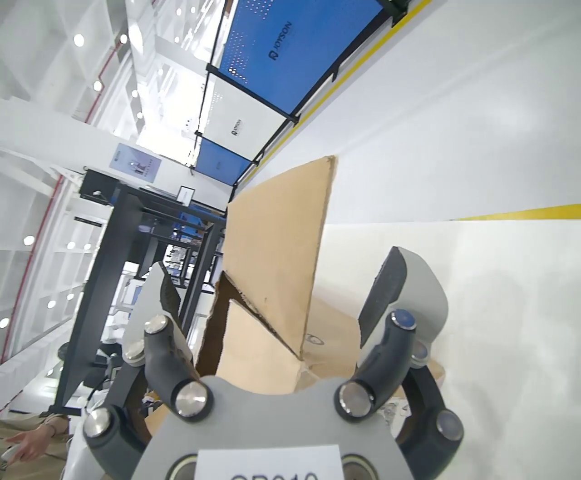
### Which is farther from the spot the photo was taken from, the surface at (x=301, y=48) or the surface at (x=145, y=368)?
The surface at (x=301, y=48)

### distance camera the surface at (x=166, y=283)
Give it in inches. A rough figure will do.
4in

### How distant is the surface at (x=98, y=193) from the surface at (x=287, y=196), in inches? A rough figure will do.
160in

### Between the surface at (x=127, y=252) and the surface at (x=310, y=394), which is further from where the shot was taken?
The surface at (x=127, y=252)

### Could you estimate how far the surface at (x=98, y=193) is from the camera, in inches? A rough figure will do.
122in

